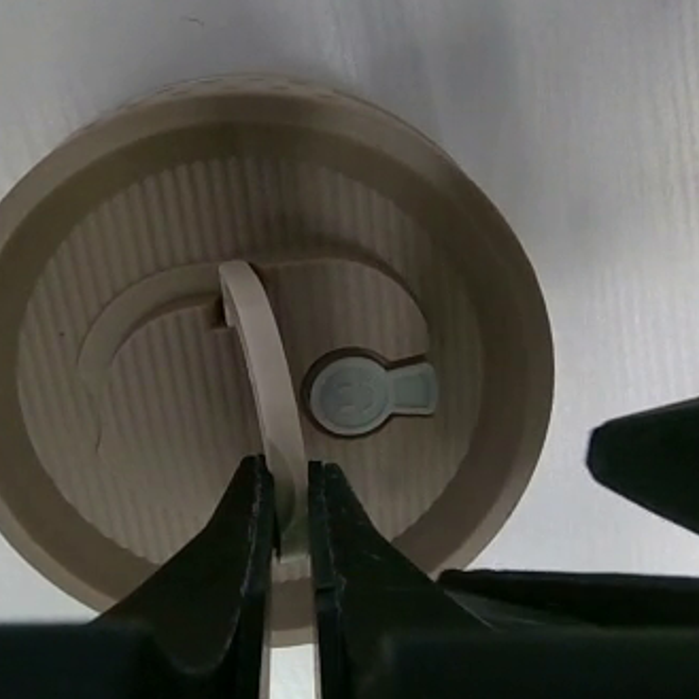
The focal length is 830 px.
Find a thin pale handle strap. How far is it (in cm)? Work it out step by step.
Pixel: (249, 313)
Opposite edges: (238, 261), (301, 528)
Size in pixels = √((301 - 238)² + (528 - 261)²) = 274 px
True size ≈ 4.8 cm
Depth = focal length · true size / size in pixels = 830 · 4.8 / 274 = 14.5 cm
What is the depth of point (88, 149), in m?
0.139
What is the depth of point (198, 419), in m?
0.160
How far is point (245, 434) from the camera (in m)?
0.160
